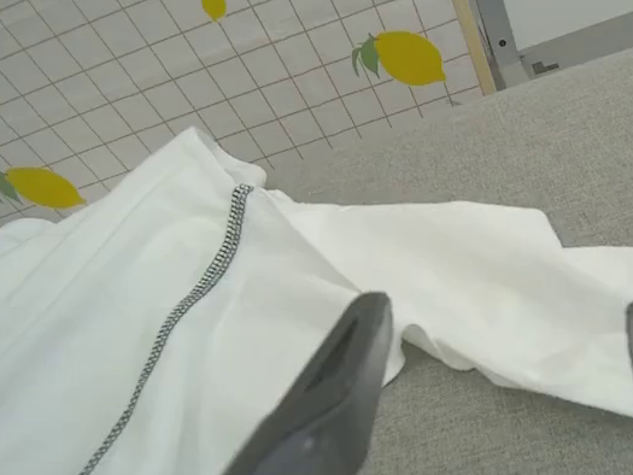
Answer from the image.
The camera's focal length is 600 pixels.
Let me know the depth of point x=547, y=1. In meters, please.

0.936 meters

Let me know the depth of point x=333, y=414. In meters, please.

0.087 meters

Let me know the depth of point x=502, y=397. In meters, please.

0.186 meters

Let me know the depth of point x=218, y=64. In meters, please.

0.876 meters

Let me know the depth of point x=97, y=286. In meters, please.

0.306 meters

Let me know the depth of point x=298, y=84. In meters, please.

0.882 meters

